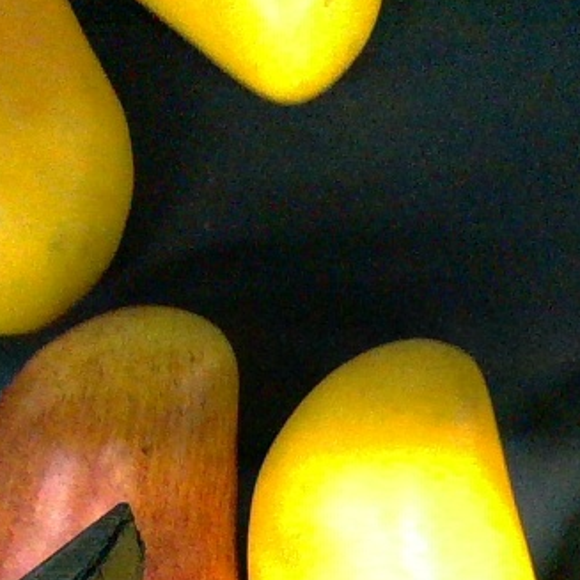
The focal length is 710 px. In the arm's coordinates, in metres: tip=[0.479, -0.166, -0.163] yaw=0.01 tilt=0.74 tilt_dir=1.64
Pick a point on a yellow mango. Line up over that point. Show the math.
Yellow mango: at (392, 572)
Where the gripper would land: (406, 523)
Gap right in the picture ≈ -0.002 m
Gap up in the picture ≈ -0.009 m
Picture right, in the arm's axes = (cos(yaw), sin(yaw)) = (cos(0.01), sin(0.01)) = (1.000, 0.010)
Picture up, in the arm's axes = (-sin(yaw), cos(yaw)) = (-0.010, 1.000)
Move = gap right * picture right + gap up * picture up = -0.002 * (1.000, 0.010) + (-0.009) * (-0.010, 1.000) = (-0.002, -0.009) m
New position = tip + move = (0.479, -0.166) + (-0.002, -0.009) = (0.477, -0.175) m
Distance to move = sqrt((-0.002)^2 + (-0.009)^2) = 0.009 m
Lined up already (within 0.02 m)? 0.009 < 0.02, so yes
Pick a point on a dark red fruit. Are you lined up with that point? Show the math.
Dark red fruit: at (110, 483)
Where the gripper would land: (406, 523)
Gap right in the picture ≈ -0.057 m
Gap up in the picture ≈ 0.007 m
Picture right, in the arm's axes = (cos(yaw), sin(yaw)) = (cos(0.01), sin(0.01)) = (1.000, 0.010)
Picture up, in the arm's axes = (-sin(yaw), cos(yaw)) = (-0.010, 1.000)
Move = gap right * picture right + gap up * picture up = -0.057 * (1.000, 0.010) + 0.007 * (-0.010, 1.000) = (-0.057, 0.006) m
New position = tip + move = (0.479, -0.166) + (-0.057, 0.006) = (0.422, -0.160) m
Distance to move = sqrt((-0.057)^2 + 0.006^2) = 0.057 m
Lined up (within 0.02 m)? 0.057 >= 0.02, so no
